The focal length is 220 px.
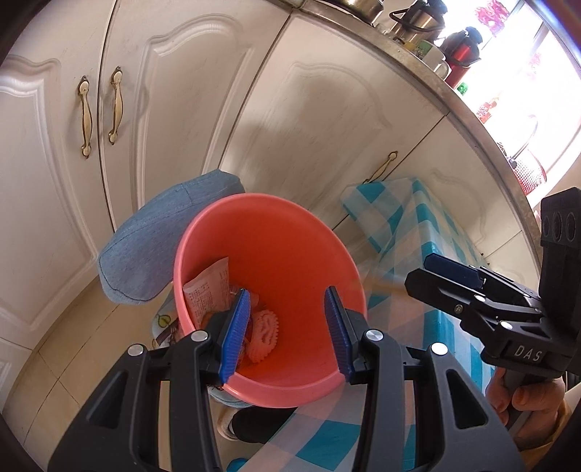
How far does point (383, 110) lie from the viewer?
40.3 centimetres

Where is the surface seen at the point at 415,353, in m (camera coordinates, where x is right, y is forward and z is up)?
(0.051, 0.068, -0.045)

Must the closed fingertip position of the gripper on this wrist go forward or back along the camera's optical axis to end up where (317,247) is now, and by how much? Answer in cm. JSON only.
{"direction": "forward", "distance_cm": 16.2}

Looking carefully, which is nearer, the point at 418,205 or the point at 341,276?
the point at 341,276

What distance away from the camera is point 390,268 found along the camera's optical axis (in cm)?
31.3

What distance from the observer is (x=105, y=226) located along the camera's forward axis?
36.4cm

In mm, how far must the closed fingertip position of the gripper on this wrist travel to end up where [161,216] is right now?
175

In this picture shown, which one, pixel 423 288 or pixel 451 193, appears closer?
pixel 423 288

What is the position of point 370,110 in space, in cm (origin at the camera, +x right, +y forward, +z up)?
(18.8, 41.5, 28.5)

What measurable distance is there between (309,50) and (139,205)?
0.543 meters

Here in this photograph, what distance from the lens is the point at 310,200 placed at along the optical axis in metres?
0.635

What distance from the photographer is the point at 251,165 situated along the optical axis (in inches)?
25.44

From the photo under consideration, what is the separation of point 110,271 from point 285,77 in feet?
1.750

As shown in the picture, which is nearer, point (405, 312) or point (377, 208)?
point (405, 312)

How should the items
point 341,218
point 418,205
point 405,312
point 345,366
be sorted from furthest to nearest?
point 341,218 > point 418,205 > point 405,312 > point 345,366

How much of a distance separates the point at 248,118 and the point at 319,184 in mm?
276

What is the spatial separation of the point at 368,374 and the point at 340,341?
21mm

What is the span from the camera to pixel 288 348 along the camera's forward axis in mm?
321

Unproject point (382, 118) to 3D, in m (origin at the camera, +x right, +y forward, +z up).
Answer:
(0.214, 0.416, 0.267)

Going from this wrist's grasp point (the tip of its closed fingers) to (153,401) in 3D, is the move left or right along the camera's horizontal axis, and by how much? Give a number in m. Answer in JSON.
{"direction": "left", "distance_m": 0.048}

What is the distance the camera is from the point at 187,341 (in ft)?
0.238

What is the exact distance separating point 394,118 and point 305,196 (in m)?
0.327

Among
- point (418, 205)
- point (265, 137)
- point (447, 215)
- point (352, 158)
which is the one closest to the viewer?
point (418, 205)

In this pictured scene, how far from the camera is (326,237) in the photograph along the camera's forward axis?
283 millimetres

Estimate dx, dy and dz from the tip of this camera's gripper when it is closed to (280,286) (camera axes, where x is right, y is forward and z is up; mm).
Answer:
(-11, 237, -47)

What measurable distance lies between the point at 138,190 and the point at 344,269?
44.9 cm

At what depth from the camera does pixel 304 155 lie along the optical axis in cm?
55.8
